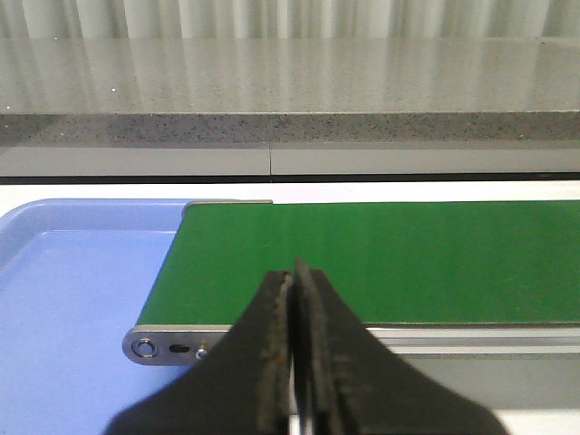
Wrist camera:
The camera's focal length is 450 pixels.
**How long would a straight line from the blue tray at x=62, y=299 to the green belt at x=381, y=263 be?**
268 mm

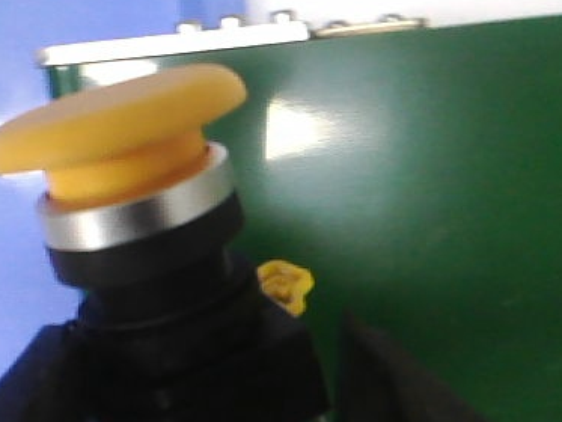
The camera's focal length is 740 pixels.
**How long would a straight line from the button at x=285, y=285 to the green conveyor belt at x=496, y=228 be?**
85 mm

